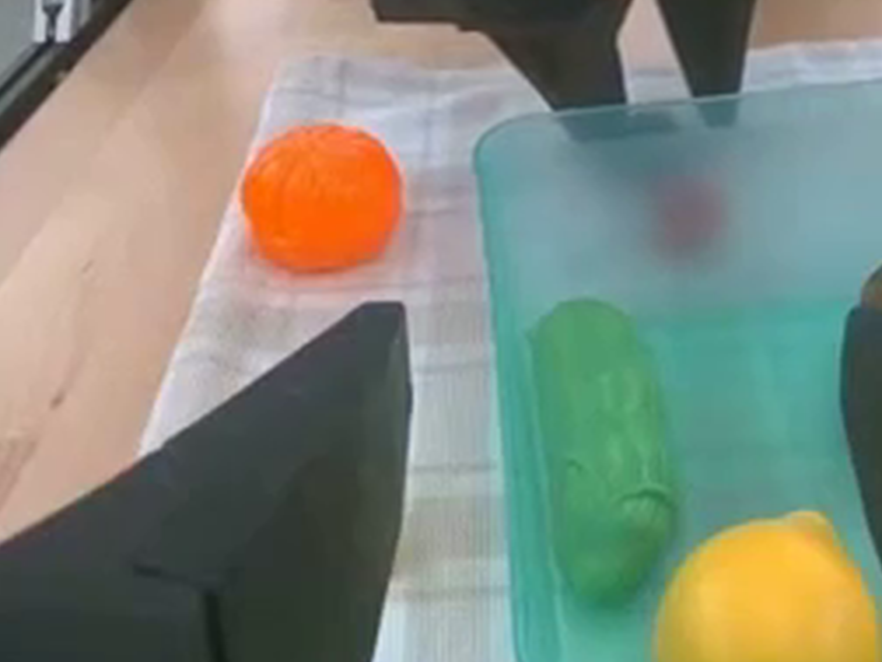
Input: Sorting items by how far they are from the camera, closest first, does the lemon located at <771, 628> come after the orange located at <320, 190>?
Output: No.
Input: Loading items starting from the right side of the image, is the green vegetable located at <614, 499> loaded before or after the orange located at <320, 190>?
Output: Before.
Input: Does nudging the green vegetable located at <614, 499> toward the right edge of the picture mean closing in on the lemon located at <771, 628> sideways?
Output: Yes.
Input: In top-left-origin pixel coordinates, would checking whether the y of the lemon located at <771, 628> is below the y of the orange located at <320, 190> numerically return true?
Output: No.
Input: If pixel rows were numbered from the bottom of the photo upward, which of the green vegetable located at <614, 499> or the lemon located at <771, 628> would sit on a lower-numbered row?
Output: The lemon.
